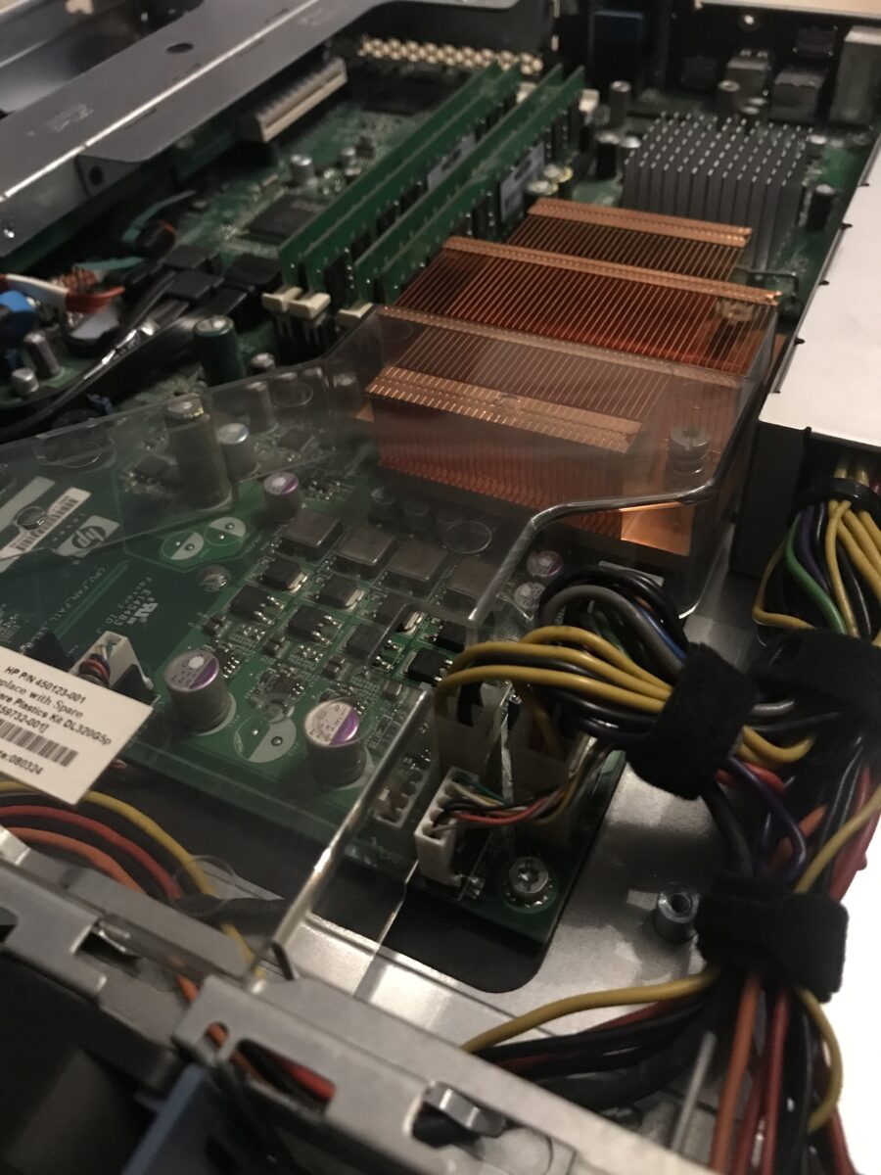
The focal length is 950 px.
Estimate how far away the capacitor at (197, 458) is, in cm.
22.1
